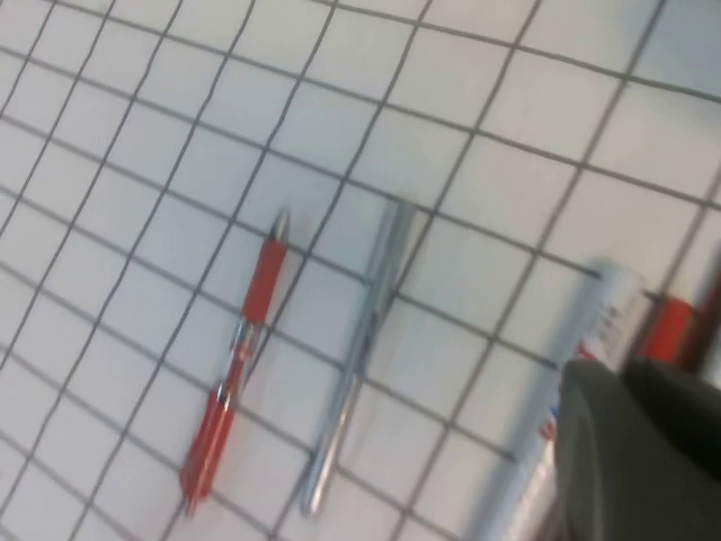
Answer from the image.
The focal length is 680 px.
Input: Work out how far the spot at (318,142) is from the camera's viewpoint.
Output: 330 mm.
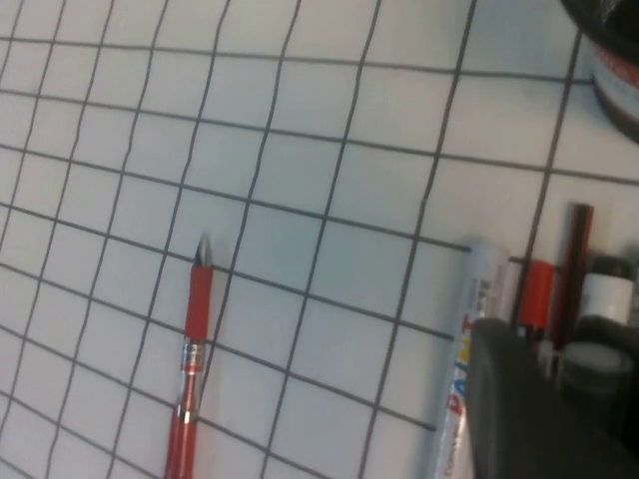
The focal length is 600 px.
Input: Work out how far the spot at (42,371) is from the camera's viewpoint.
Output: 389 mm.
